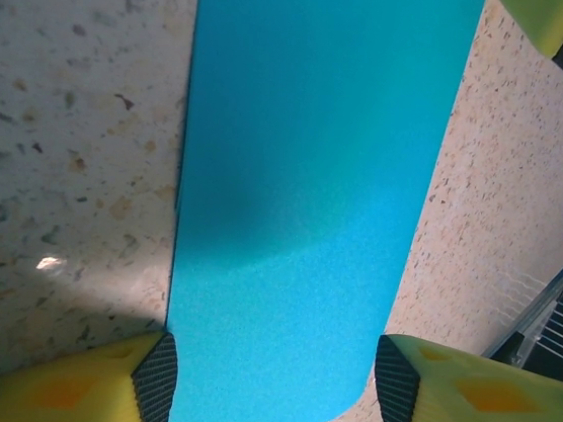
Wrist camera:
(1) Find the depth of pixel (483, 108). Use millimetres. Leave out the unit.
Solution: 155
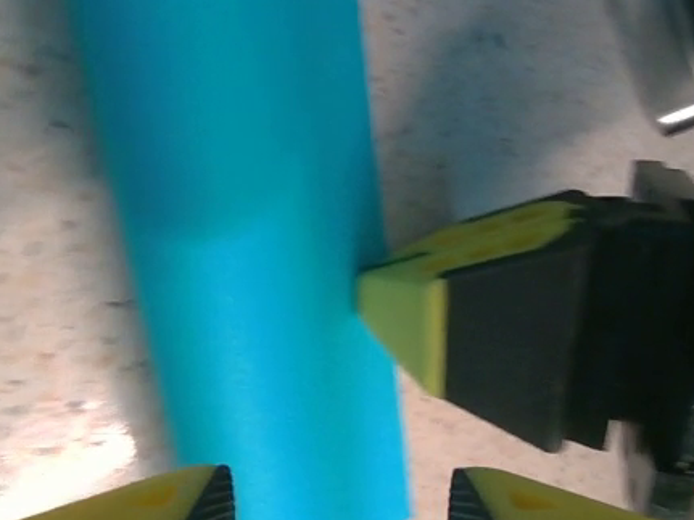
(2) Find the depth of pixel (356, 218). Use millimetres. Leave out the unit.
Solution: 186
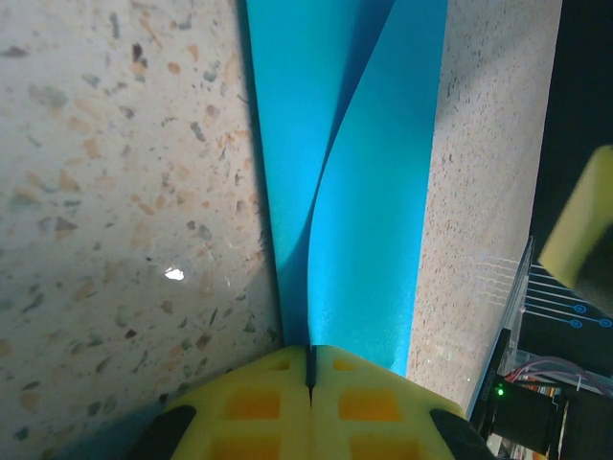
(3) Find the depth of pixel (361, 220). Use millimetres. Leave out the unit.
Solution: 103
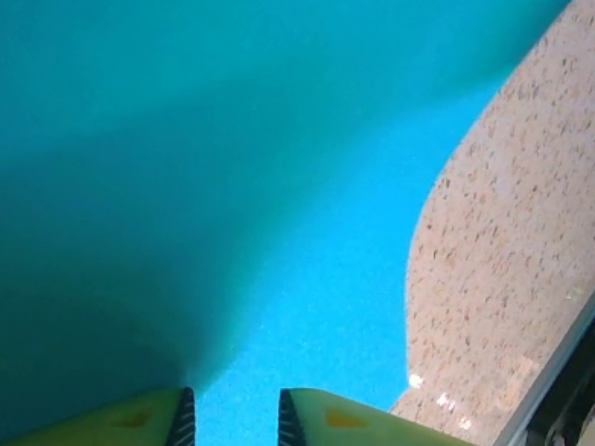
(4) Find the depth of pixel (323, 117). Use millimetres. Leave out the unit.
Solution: 91
